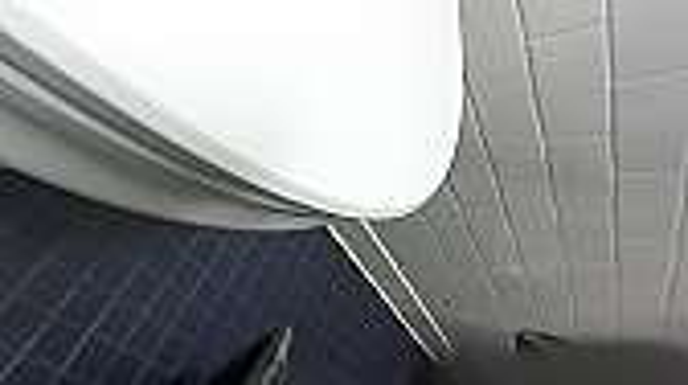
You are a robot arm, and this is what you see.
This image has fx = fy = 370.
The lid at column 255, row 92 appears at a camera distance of 5 inches.
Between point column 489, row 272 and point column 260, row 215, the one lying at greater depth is point column 489, row 272.
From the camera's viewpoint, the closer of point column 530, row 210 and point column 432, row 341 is point column 530, row 210.
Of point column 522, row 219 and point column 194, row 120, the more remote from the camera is point column 522, row 219.
